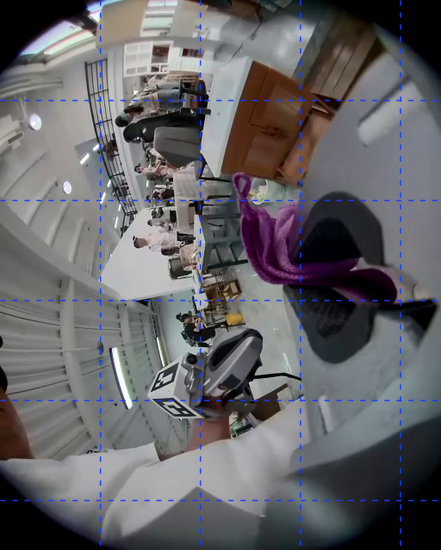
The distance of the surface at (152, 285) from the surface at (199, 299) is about 154 centimeters.
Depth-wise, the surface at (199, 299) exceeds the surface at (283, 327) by 98 centimeters.
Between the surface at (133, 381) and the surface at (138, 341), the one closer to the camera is the surface at (133, 381).
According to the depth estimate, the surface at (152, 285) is 317 centimeters from the camera.
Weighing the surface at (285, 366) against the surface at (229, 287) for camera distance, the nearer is the surface at (285, 366).
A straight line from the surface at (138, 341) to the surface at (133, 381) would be 143 centimeters long.
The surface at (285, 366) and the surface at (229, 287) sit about 173 centimeters from each other.
